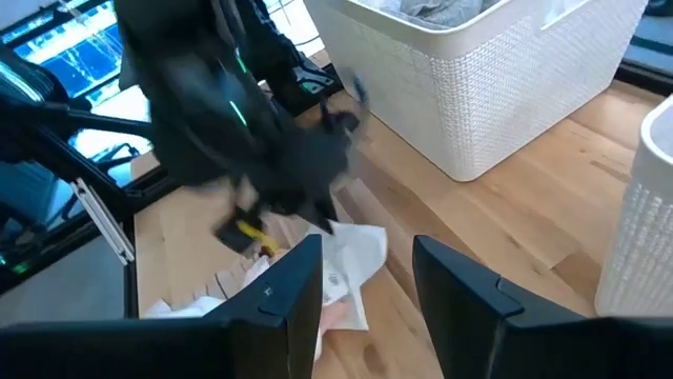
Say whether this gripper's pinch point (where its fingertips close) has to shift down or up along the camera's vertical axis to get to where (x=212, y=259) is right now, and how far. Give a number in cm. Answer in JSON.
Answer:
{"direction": "down", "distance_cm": 8.1}

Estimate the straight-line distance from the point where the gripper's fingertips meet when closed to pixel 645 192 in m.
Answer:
0.157

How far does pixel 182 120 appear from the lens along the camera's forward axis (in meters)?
0.203

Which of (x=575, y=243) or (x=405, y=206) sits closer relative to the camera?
(x=575, y=243)

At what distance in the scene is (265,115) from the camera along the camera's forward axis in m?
0.277

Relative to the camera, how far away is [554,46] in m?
0.336

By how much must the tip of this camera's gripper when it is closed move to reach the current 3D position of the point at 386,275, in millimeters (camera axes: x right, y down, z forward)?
(39, 79, 281)

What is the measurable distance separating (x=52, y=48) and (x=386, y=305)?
343.1 cm

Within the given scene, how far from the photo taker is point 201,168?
221mm

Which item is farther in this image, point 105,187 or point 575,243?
point 105,187

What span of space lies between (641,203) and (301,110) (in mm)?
547

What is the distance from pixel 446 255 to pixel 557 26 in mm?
336

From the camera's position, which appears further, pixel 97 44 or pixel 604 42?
pixel 97 44

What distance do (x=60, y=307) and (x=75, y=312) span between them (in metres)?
0.040

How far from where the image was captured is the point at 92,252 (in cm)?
58.6

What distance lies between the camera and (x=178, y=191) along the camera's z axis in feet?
2.031

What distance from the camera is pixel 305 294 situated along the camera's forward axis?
71 millimetres

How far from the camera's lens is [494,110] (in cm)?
35.4

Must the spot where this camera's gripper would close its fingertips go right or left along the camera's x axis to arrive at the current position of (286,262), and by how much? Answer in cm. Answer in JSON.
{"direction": "left", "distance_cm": 2.4}

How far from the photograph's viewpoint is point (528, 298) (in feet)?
0.219

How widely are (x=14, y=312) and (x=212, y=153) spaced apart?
23.66 inches

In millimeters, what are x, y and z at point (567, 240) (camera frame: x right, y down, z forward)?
(232, 53, 352)

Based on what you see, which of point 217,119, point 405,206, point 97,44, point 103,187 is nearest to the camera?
point 217,119

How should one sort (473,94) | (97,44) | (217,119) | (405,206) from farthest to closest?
(97,44) → (405,206) → (473,94) → (217,119)

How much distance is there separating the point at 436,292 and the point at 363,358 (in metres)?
0.292

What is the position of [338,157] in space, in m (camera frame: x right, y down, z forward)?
(-0.004, -0.026, 0.277)

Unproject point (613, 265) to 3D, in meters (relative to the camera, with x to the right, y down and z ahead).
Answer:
(0.189, 0.053, 0.236)
